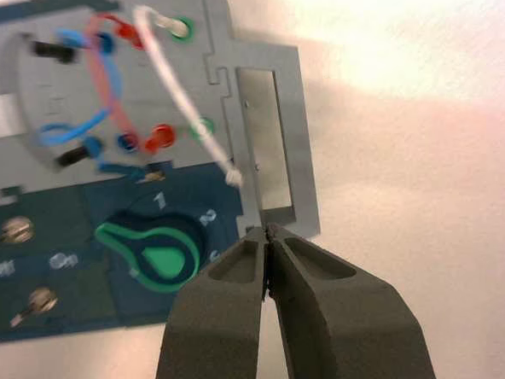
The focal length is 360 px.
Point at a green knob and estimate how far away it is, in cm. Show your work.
Pixel: (154, 255)
Endpoints: (128, 268), (184, 213)
Size in the image = √((184 − 128)² + (268 − 213)²) = 78 px
True size ≈ 4.7 cm
Distance = focal length × true size ÷ size in the image = 360 × 4.7 ÷ 78 = 21.7 cm
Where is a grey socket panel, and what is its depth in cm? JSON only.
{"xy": [56, 154], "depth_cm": 22.4}
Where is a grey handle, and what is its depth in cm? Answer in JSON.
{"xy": [270, 136], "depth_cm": 29.2}
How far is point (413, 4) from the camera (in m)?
0.273
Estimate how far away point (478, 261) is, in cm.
33.4
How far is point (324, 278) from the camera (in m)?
0.091
